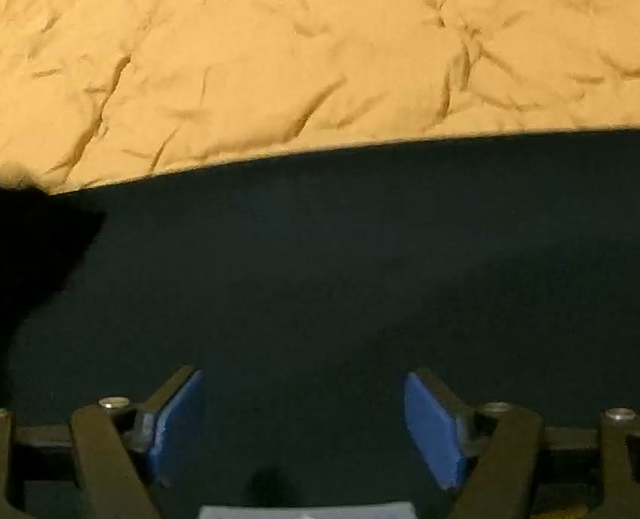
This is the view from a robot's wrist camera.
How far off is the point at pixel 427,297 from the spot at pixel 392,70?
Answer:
23.4 cm
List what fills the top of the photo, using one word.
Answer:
Fabric
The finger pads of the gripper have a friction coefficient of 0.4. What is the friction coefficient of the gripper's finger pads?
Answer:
0.4
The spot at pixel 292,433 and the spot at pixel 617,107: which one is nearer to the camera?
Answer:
The spot at pixel 292,433
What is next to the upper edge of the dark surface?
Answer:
A wrinkled yellow-orange fabric is next to the upper edge of the dark surface.
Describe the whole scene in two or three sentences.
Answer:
A gripper with two open fingers and blue pads reaches in from the bottom over a plain dark surface. A wrinkled yellow-orange fabric stretches across the top, and a very dark patch sits at the left edge.
